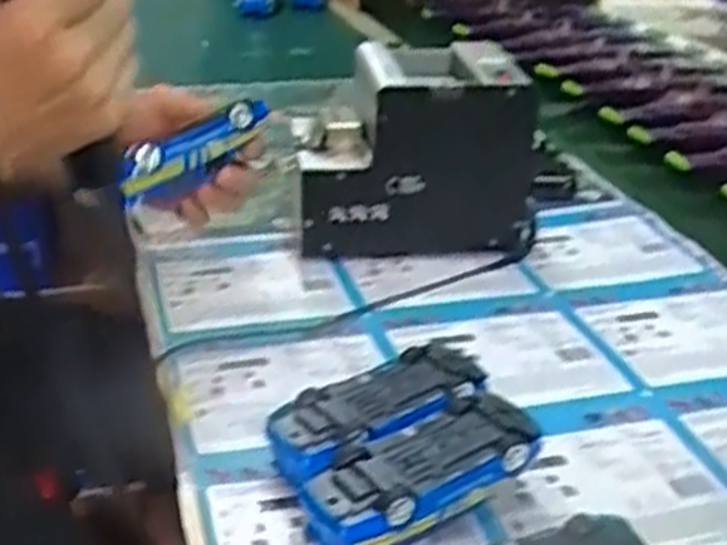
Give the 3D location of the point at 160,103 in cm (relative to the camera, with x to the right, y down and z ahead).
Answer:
(-16.2, -13.5, 78.5)

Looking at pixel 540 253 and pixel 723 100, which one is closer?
pixel 540 253

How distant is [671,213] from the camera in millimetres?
1005

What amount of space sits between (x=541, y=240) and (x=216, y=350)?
0.320 meters

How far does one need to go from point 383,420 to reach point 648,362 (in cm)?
23.5

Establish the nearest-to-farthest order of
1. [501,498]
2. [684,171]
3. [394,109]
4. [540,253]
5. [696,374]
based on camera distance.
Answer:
[501,498], [696,374], [394,109], [540,253], [684,171]

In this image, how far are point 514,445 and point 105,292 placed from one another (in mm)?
1422

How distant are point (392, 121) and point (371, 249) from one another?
0.110 metres

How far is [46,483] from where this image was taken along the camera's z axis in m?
0.877

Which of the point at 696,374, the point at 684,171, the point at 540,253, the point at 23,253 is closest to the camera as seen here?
the point at 696,374

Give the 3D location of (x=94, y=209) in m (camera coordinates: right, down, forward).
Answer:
(-0.604, -0.142, 2.213)

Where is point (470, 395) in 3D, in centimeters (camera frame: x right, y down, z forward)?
(6.0, 6.9, 55.6)

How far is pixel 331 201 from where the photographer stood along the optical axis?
78.5 cm

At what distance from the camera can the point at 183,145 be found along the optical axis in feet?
2.371

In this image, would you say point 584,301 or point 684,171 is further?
point 684,171

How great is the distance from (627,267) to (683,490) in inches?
12.04

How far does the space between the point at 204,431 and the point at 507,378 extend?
201 millimetres

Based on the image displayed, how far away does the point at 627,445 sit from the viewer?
595mm

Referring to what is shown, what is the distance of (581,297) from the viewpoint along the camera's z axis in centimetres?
76.7

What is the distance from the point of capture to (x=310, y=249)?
805 millimetres

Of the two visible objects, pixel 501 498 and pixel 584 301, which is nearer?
pixel 501 498

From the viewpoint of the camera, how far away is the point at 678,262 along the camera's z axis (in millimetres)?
842

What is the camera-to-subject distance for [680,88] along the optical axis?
49.47 inches
